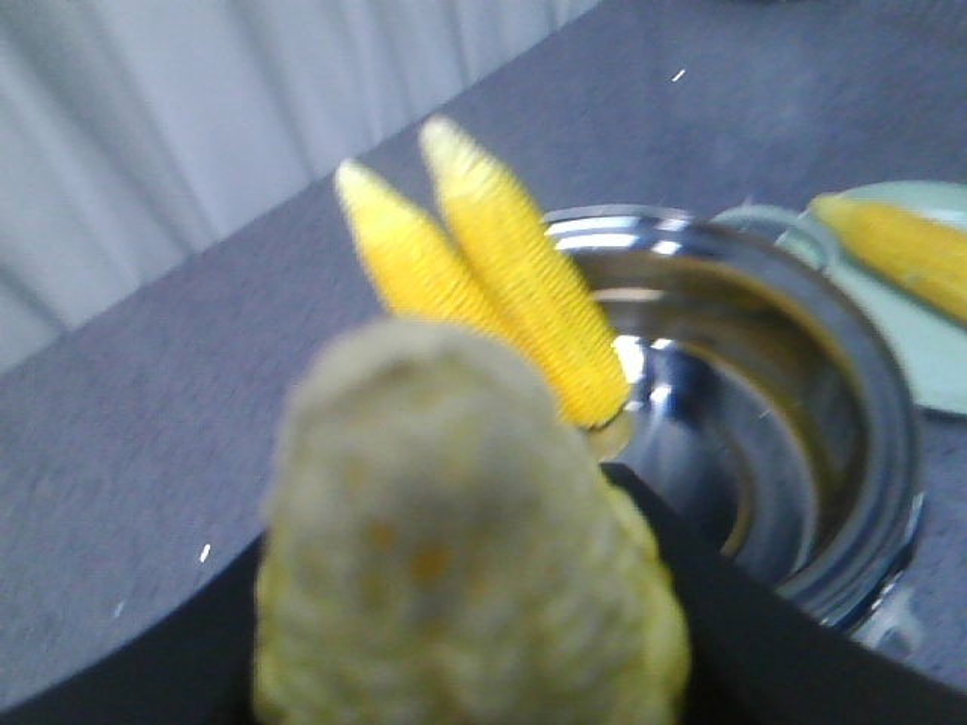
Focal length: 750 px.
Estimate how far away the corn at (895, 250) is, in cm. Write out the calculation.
Physical size ≈ 4.1 cm
Endpoints: (882, 274), (915, 215)
Size in the image = √((915 - 882)² + (274 - 215)²) = 68 px
Depth = focal length · physical size / size in the image = 750 · 4.1 / 68 = 45.2 cm
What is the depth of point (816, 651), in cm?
6.8
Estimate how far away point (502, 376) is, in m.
0.073
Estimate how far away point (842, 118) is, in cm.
63.2
